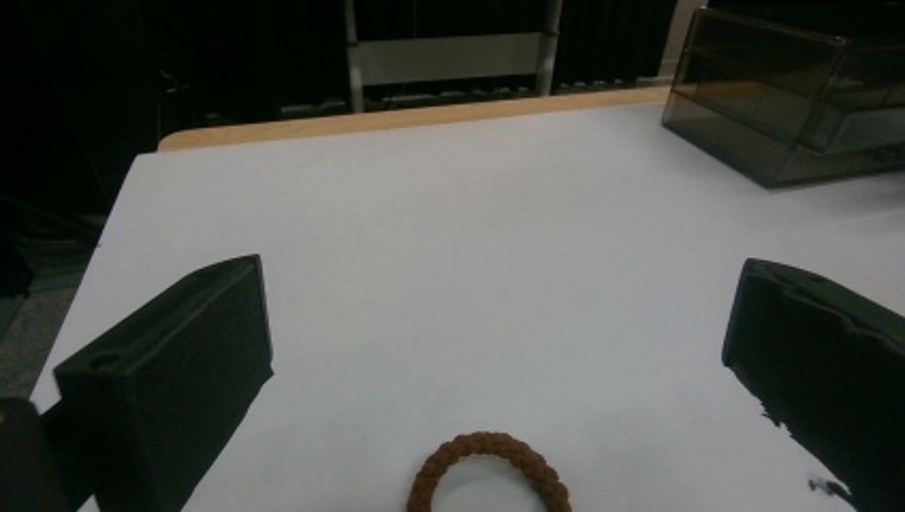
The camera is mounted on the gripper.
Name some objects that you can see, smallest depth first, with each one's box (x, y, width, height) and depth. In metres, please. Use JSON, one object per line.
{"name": "brown braided ring", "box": [406, 431, 166, 81], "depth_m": 0.164}
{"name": "transparent plastic box", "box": [664, 2, 241, 186], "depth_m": 0.329}
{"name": "metal chair", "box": [344, 0, 217, 113], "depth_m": 1.663}

